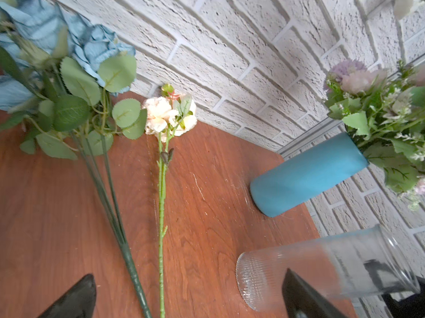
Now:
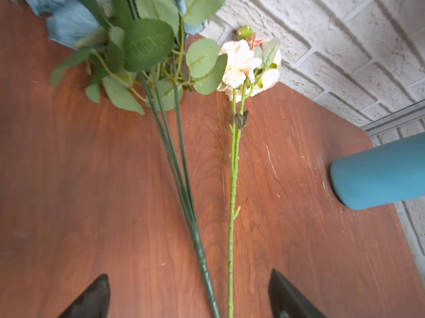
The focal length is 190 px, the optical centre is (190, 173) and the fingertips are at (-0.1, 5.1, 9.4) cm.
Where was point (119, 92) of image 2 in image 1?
[53, 144]
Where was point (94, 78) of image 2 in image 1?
[28, 135]
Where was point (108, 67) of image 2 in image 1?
[40, 128]
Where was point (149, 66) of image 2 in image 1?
[74, 126]
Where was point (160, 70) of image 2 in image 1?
[89, 125]
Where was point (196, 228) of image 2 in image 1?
[126, 249]
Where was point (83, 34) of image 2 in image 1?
[18, 101]
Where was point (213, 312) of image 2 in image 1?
out of view
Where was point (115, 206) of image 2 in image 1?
[49, 241]
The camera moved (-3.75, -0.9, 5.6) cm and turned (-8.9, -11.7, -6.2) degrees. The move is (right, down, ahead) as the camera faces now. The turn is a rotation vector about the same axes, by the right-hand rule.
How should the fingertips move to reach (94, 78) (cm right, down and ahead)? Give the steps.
Match in image 1: (28, 135)
Lens distortion: small, but non-square pixels can throw off triangulation
Depth ≈ 17.0 cm
Right of the camera ≈ -8.6 cm
Down from the camera ≈ -8.0 cm
Offset = (right, down, depth) − fingertips = (-8.6, -8.0, 17.0) − (-0.1, 5.1, 9.4) = (-8.5, -13.1, 7.6) cm
Between the fingers? no
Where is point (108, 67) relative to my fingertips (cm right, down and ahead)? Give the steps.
Match in image 1: (40, 128)
Lens distortion: small, but non-square pixels can throw off triangulation
Depth ≈ 15.1 cm
Right of the camera ≈ -6.5 cm
Down from the camera ≈ -7.9 cm
Offset = (right, down, depth) − fingertips = (-6.5, -7.9, 15.1) − (-0.1, 5.1, 9.4) = (-6.4, -13.0, 5.7) cm
Between the fingers? no
